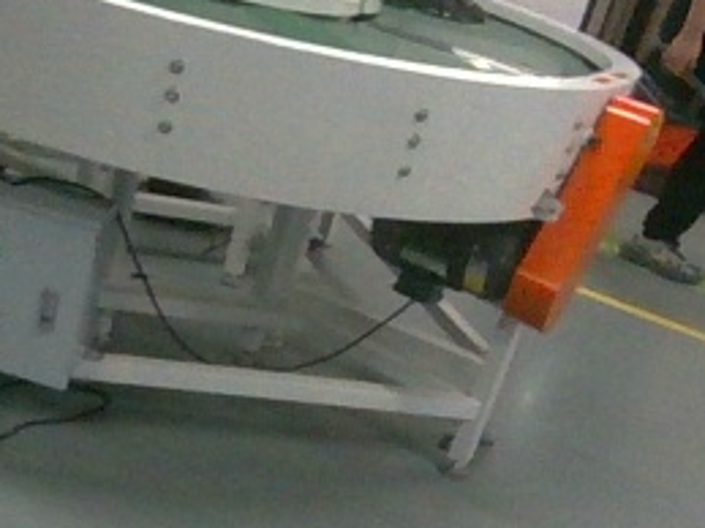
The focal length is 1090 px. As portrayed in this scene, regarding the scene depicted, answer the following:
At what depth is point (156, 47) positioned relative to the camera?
1584mm

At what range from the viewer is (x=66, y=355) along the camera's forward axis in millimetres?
1821

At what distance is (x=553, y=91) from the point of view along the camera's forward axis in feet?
6.145

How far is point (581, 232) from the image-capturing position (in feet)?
6.595
